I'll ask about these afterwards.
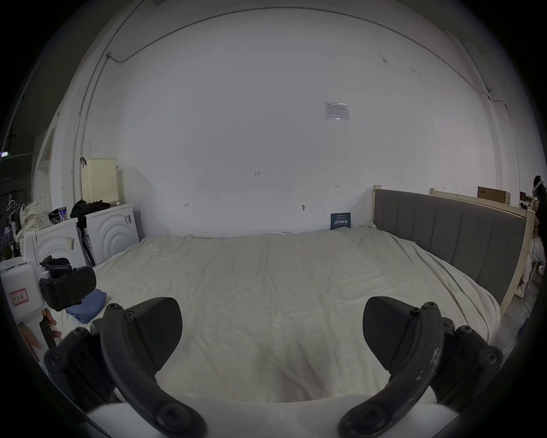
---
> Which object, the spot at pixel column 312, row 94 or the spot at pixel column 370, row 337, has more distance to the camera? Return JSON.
{"result": "spot at pixel column 312, row 94"}
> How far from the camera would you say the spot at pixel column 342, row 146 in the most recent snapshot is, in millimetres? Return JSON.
{"result_mm": 1130}
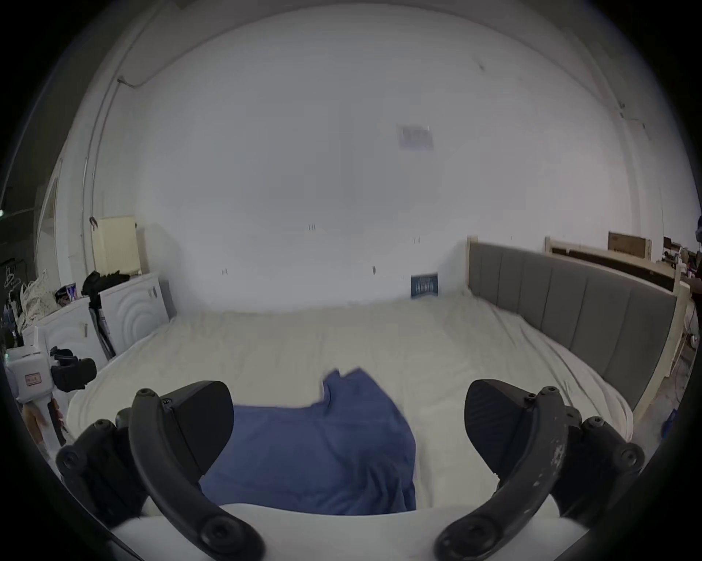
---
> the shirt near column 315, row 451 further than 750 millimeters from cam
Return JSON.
{"result": false}
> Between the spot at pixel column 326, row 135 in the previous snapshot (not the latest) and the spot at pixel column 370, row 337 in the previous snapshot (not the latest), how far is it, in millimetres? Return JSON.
{"result_mm": 1326}
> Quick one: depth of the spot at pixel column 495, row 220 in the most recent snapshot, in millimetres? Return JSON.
{"result_mm": 1140}
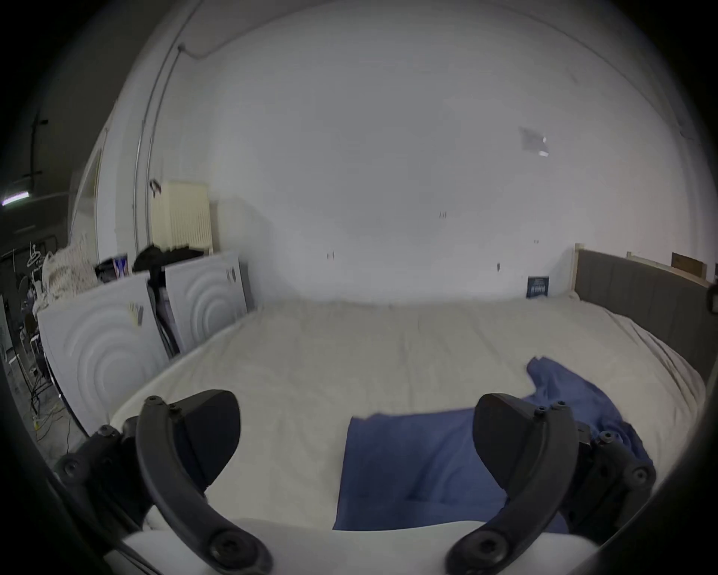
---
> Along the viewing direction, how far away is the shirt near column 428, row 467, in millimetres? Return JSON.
{"result_mm": 264}
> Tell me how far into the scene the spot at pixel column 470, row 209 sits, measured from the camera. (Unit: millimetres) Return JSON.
{"result_mm": 1009}
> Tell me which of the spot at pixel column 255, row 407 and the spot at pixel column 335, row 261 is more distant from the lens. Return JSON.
{"result": "spot at pixel column 335, row 261"}
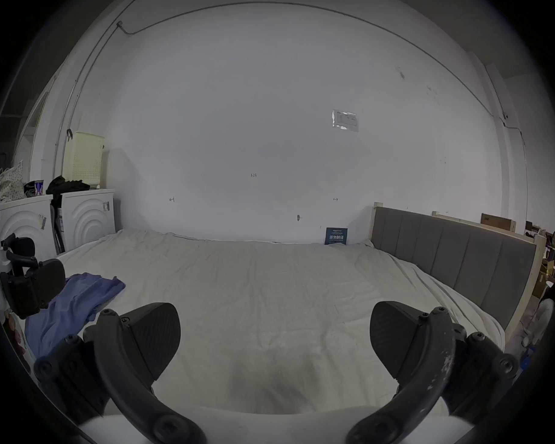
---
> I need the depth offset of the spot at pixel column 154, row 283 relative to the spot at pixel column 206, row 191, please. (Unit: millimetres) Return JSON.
{"result_mm": -668}
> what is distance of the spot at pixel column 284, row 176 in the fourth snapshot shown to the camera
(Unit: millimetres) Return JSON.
{"result_mm": 1176}
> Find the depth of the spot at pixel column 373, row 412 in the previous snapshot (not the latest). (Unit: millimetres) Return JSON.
{"result_mm": 408}
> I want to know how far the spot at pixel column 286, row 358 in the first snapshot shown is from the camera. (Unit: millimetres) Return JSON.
{"result_mm": 275}
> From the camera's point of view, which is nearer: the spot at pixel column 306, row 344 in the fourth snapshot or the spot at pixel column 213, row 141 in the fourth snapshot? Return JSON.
{"result": "spot at pixel column 306, row 344 in the fourth snapshot"}
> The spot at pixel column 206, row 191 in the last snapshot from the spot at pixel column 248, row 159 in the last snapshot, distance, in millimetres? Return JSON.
{"result_mm": 377}
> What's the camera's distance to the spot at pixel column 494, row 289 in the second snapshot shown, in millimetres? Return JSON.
{"result_mm": 850}
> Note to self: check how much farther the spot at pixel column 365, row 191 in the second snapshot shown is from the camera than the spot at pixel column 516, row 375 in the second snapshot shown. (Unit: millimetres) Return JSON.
{"result_mm": 693}
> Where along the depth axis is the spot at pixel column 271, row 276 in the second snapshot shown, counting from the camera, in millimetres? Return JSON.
{"result_mm": 1221}
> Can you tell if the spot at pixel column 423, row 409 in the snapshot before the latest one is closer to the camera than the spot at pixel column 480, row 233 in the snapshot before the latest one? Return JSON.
{"result": true}
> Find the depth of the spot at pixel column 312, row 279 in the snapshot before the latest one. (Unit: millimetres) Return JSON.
{"result_mm": 1275}
